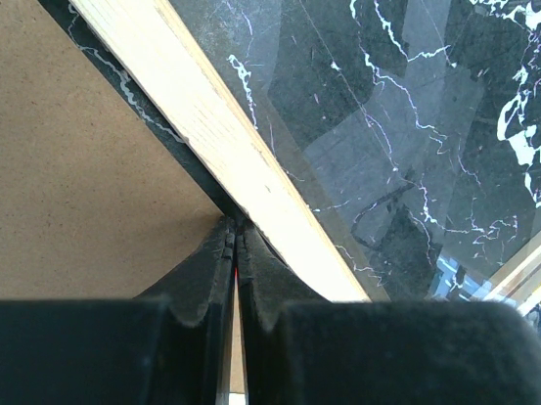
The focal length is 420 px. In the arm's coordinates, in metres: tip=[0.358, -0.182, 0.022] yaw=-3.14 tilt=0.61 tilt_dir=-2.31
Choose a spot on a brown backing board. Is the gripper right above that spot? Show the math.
Brown backing board: pixel (16, 195)
Going straight down, the gripper lands at: (232, 222)
Gap right in the image ≈ -0.065 m
Gap up in the image ≈ 0.026 m
Image right, in the arm's axes = (cos(yaw), sin(yaw)) = (cos(-3.14), sin(-3.14)) = (-1.000, -0.002)
Image up, in the arm's axes = (-sin(yaw), cos(yaw)) = (0.002, -1.000)
Move = gap right × image right + gap up × image up = -0.065 × (-1.000, -0.002) + 0.026 × (0.002, -1.000) = (0.065, -0.026) m
Target = tip + move = (0.358, -0.182) + (0.065, -0.026) = (0.423, -0.208) m
Distance to move = √(0.065² + (-0.026)²) = 0.070 m
Lined up (within 0.02 m)? 0.070 ≥ 0.02, so no
